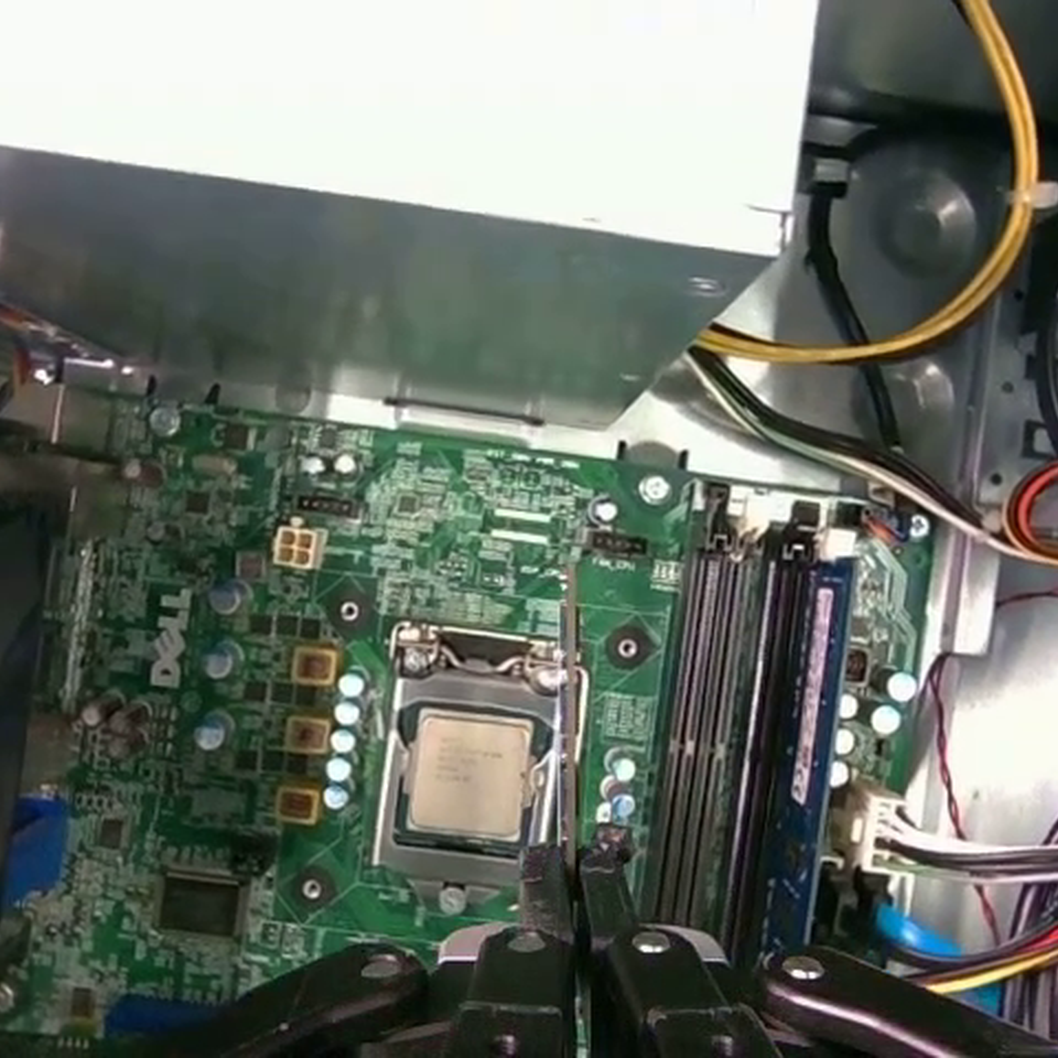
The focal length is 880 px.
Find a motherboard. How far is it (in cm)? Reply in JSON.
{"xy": [331, 627], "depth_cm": 23.4}
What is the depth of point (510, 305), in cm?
12.8
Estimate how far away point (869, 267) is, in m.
0.249
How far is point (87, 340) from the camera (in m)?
0.210
